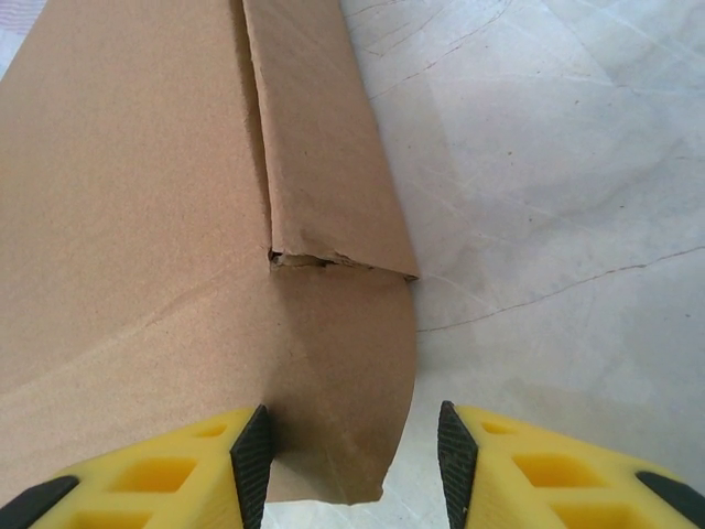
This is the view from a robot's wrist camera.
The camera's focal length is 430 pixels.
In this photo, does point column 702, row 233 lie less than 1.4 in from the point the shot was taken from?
No.

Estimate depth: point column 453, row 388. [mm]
The distance from the camera to point column 453, row 388 is 112 mm.

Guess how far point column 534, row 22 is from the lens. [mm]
The range from the camera to point column 534, row 22 is 110 mm.

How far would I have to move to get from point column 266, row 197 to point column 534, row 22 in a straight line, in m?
The actual distance between point column 266, row 197 and point column 534, row 22 is close to 0.083 m.

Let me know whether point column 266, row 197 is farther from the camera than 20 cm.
No.

